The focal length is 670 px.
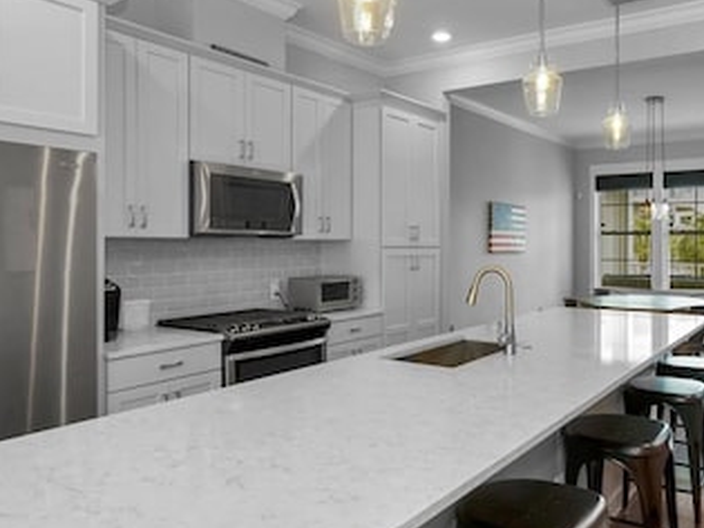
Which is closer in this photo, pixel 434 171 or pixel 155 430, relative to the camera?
pixel 155 430

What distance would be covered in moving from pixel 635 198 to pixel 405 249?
18.2 feet

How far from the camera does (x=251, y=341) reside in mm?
3631

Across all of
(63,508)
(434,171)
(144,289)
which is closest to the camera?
(63,508)

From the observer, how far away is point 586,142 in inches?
361

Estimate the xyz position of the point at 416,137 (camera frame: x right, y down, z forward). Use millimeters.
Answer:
(517, -956, 5105)

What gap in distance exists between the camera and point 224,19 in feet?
13.5

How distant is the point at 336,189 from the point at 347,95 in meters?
0.66

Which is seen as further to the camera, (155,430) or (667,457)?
(667,457)

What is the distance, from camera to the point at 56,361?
278 centimetres

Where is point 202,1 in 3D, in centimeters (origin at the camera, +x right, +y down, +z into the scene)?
(-80, -146, 398)

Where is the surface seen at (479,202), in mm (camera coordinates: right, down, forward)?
(1416, -669, 7207)

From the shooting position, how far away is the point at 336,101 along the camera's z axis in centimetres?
471

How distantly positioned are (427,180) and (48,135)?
291cm

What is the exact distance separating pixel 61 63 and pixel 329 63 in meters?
2.54

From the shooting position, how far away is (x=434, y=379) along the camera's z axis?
2131mm

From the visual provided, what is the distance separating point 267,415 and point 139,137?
2.24 metres

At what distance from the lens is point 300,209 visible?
4.35 m

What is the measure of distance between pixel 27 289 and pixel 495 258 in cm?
559

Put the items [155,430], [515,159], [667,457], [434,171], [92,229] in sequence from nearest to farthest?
[155,430] < [667,457] < [92,229] < [434,171] < [515,159]

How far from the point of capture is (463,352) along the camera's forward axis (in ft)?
9.37

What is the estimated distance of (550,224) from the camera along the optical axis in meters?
8.79
